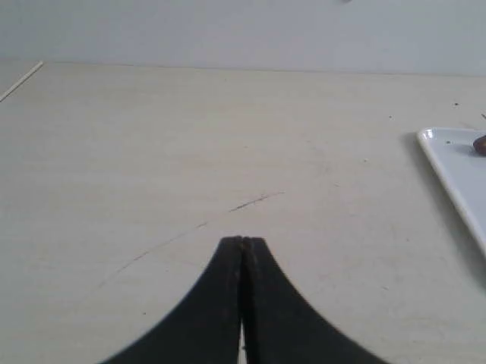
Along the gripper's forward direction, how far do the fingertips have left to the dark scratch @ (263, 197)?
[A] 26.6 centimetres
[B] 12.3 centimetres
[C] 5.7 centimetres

[A] 26.6 centimetres

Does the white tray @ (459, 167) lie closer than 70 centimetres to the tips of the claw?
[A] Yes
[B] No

[A] Yes

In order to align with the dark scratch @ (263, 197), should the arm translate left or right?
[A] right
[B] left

[A] right

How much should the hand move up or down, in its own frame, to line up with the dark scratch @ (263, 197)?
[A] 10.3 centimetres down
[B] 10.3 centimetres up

[A] 10.3 centimetres down

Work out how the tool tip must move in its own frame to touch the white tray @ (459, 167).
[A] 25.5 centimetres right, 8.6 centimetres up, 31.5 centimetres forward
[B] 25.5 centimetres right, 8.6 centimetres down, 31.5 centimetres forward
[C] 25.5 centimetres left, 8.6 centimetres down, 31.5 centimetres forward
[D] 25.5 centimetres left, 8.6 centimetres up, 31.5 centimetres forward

[B] 25.5 centimetres right, 8.6 centimetres down, 31.5 centimetres forward

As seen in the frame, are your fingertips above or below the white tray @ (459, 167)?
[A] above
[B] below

[B] below

